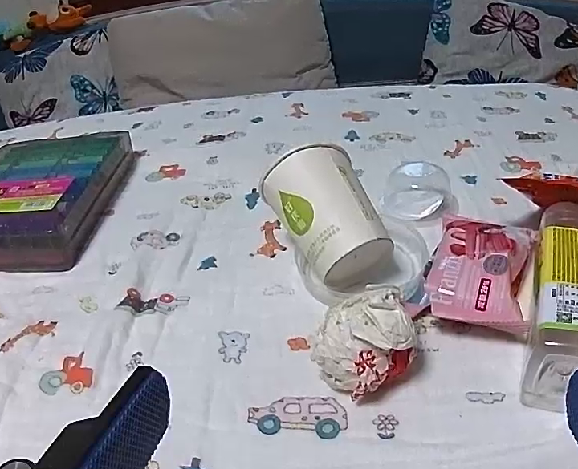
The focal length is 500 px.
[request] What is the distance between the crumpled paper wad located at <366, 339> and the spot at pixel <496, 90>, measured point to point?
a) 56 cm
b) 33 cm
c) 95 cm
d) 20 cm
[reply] a
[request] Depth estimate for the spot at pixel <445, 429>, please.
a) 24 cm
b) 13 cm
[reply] a
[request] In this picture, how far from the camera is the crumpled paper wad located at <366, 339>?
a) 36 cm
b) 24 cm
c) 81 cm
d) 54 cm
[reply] b
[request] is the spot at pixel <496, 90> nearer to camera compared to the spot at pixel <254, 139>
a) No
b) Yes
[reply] a
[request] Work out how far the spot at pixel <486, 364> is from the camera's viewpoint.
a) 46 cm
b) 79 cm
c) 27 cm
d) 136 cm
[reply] c
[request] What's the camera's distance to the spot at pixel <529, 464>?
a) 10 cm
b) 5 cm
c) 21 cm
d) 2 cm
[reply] c
